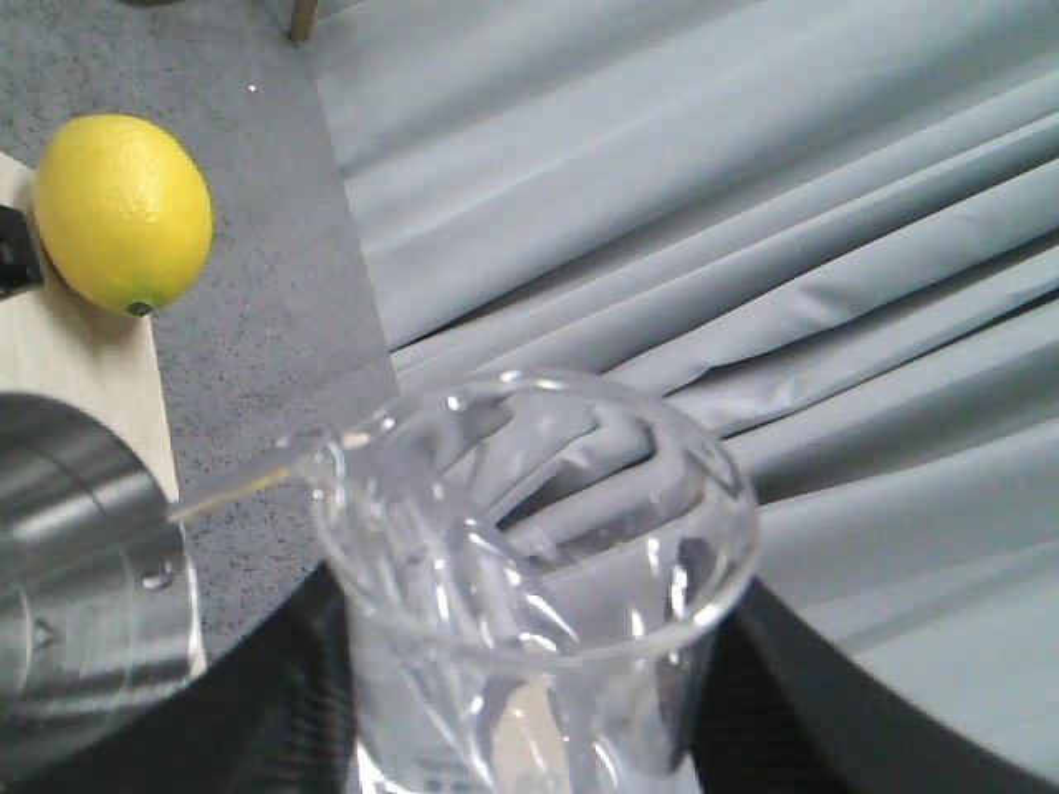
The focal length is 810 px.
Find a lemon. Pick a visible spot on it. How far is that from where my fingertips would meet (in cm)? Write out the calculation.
Where the fingertips would meet: pixel (540, 599), depth ≈ 11.7 cm
Lemon: pixel (123, 210), depth ≈ 30.4 cm
Forward = object depth - fingertip depth = 30.4 - 11.7 = 18.7 cm
Right of the fingertips ≈ -15.4 cm
Down from the fingertips ≈ -9.5 cm
Total distance = √(forward² + right² + down²) = √(18.7² + (-15.4)² + (-9.5)²) = 26.0 cm
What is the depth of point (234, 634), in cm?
38.2
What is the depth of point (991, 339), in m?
0.567
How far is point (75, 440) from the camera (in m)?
0.106
